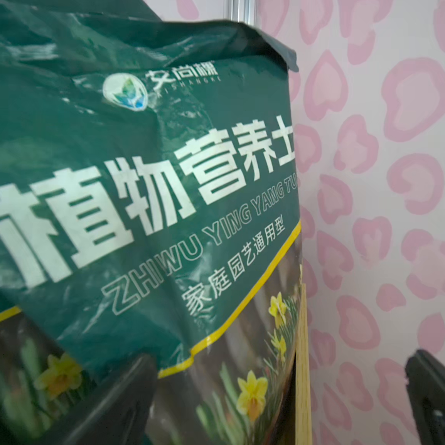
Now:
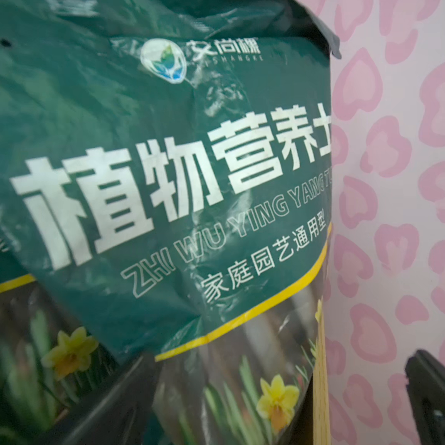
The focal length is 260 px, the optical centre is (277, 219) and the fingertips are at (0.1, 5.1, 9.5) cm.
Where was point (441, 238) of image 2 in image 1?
[411, 228]
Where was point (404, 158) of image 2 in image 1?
[372, 154]
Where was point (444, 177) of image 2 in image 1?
[408, 170]
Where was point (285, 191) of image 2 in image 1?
[249, 200]
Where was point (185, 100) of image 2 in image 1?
[149, 124]
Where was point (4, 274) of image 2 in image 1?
out of view
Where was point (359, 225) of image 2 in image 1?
[337, 220]
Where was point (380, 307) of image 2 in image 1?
[362, 297]
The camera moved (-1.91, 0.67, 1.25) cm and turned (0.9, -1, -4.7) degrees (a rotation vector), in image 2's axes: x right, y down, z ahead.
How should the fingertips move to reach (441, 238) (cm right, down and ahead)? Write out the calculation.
Same point in image 1: (411, 228)
Lens distortion: small
Corrected for the turn = (411, 228) rotated by (-0.9, 1, 4.7) degrees = (416, 243)
Disparity in x = 416 - 441 = -25 px
Pixels from centre = 416 - 277 = 139 px
Depth = (focal length × move right - pixels from centre × move ahead) / disparity = (260 × (-1.91) - 139 × 1.25) / (-25) = (-496.6 - 173.75) / (-25) = -670.35 / (-25) = 26.8 cm
Right of the camera ≈ 17.0 cm
Down from the camera ≈ 1.8 cm
From the fingertips = (right, down, depth) - fingertips = (17.0, 1.8, 26.8) - (0.1, 5.1, 9.5) = (16.9, -3.3, 17.3) cm
If I closed now, would that point be between the fingertips? no
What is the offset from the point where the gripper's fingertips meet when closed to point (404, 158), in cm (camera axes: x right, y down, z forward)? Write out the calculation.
Same point in image 1: (372, 154)
Lens distortion: small
Corrected for the turn = (372, 154) rotated by (-0.9, 1, 4.7) degrees = (382, 166)
Disparity in x = 382 - 404 = -22 px
Pixels from centre = 382 - 277 = 105 px
Depth = (focal length × move right - pixels from centre × move ahead) / disparity = (260 × (-1.91) - 105 × 1.25) / (-22) = (-496.6 - 131.25) / (-22) = -627.85 / (-22) = 28.5 cm
Right of the camera ≈ 14.0 cm
Down from the camera ≈ -6.3 cm
From the fingertips = (right, down, depth) - fingertips = (14.0, -6.3, 28.5) - (0.1, 5.1, 9.5) = (13.9, -11.4, 19.0) cm
If I closed now, would that point be between the fingertips? no
